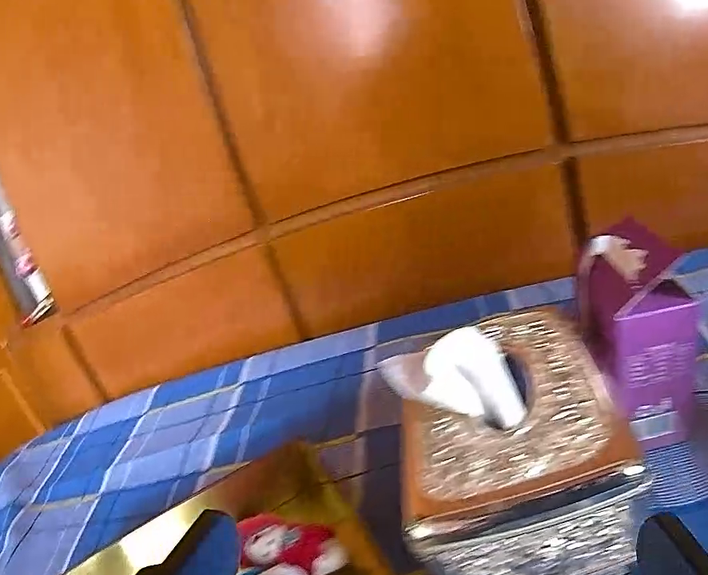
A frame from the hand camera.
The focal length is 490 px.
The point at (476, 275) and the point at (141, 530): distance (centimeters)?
My estimate is 47.6 cm.
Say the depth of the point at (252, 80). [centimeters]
Approximately 54.1 cm.
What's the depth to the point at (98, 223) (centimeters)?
The camera is 62.5 cm from the point at (98, 223).
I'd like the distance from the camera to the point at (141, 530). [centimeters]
33.7 cm.
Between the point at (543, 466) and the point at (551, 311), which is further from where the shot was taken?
It's the point at (551, 311).
